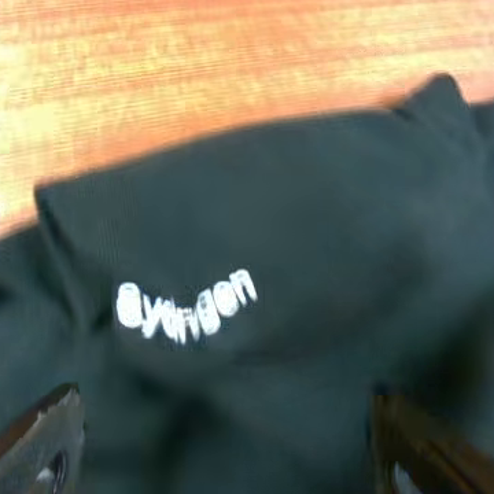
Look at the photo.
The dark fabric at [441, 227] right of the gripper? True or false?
true
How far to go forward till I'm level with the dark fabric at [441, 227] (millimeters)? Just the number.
93
